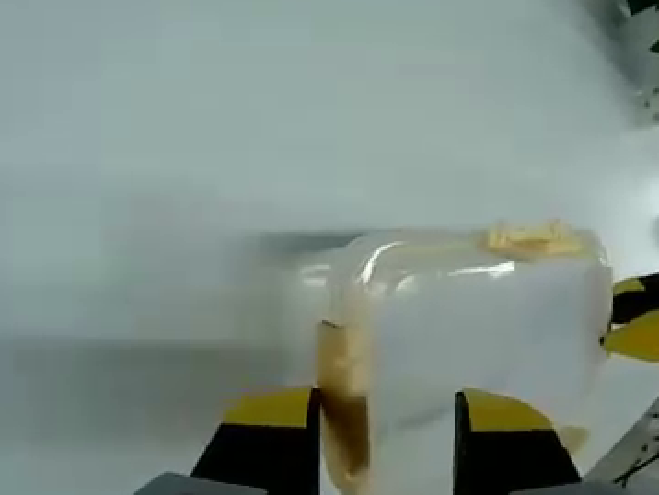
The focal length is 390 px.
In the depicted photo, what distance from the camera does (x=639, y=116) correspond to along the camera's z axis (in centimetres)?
42.0

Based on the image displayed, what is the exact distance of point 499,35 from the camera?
0.853ft

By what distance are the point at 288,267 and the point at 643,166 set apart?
0.524 m

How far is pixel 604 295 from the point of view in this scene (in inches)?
7.22

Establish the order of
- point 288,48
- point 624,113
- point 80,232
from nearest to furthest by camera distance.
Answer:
point 80,232 → point 288,48 → point 624,113

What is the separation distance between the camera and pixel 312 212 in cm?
18.5

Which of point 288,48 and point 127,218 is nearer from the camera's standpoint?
point 127,218

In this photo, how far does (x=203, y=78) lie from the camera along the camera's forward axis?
6.35 inches

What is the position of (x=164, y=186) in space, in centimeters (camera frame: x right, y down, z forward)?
(-7.1, -2.4, 15.5)

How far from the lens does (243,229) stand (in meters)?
0.170

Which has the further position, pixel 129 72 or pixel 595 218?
pixel 595 218

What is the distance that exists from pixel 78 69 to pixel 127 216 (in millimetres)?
71

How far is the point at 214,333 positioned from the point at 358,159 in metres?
0.111

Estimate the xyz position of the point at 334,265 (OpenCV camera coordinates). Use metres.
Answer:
(0.002, 0.009, 0.189)

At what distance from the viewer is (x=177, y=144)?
157 millimetres

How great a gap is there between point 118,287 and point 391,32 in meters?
0.203

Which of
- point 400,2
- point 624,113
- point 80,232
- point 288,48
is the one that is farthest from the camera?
point 624,113

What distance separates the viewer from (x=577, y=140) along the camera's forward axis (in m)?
0.308

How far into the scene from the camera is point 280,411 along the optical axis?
3.83 inches

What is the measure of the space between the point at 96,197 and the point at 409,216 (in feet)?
0.519

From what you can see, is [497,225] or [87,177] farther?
[497,225]

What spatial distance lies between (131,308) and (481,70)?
0.264 m

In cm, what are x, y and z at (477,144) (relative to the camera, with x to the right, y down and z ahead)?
(9.8, -6.8, 23.9)
